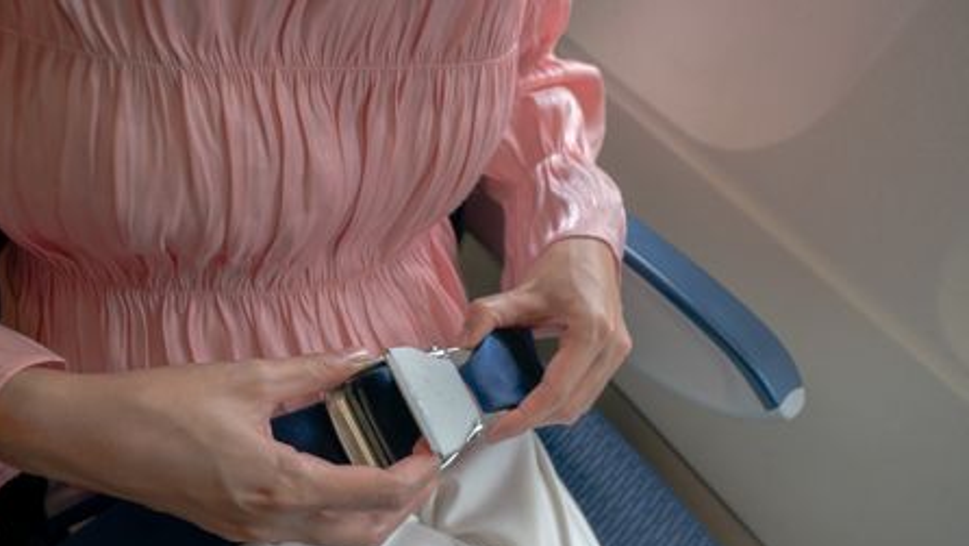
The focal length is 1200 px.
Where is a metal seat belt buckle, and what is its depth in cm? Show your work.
Location: (422, 403)
Edges: (333, 425), (472, 394)
Size in the image = √((472 − 333)² + (425 − 394)²) = 142 px
Actual size ≈ 6.4 cm
Depth = focal length × actual size / size in the image = 1200 × 6.4 / 142 = 54.1 cm
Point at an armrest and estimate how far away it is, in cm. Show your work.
Location: (685, 329)
Edges: (476, 194), (802, 407)
Size in the image = √((802 − 476)² + (407 − 194)²) = 389 px
Actual size ≈ 22.2 cm
Depth = focal length × actual size / size in the image = 1200 × 22.2 / 389 = 68.5 cm
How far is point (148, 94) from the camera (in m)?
0.497
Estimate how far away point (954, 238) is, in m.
0.729
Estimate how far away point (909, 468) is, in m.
0.788
